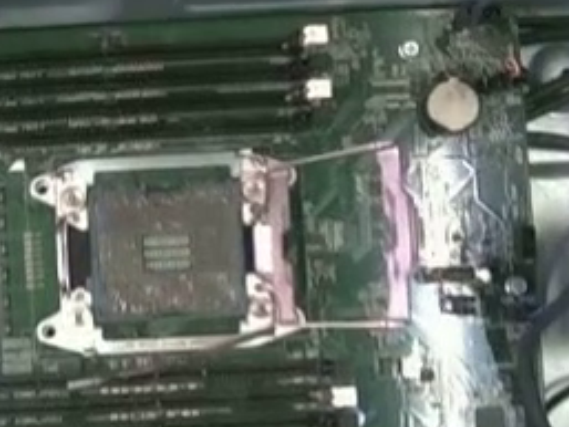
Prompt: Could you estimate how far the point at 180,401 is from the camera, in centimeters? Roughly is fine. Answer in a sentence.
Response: The camera sees the point at 180,401 at a depth of 33 centimeters.

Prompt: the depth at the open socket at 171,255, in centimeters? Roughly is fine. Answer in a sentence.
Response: From the lens, the open socket at 171,255 is about 34 centimeters away.

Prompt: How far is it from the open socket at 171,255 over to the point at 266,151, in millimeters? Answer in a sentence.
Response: The point at 266,151 lies at a distance from the open socket at 171,255 of about 56 millimeters.

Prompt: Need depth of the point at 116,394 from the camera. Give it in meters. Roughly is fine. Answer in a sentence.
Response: In camera coordinates, the point at 116,394 has a depth of 0.33 meters.

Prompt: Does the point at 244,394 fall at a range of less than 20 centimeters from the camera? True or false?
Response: false

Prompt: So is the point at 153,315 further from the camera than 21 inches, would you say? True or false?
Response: false

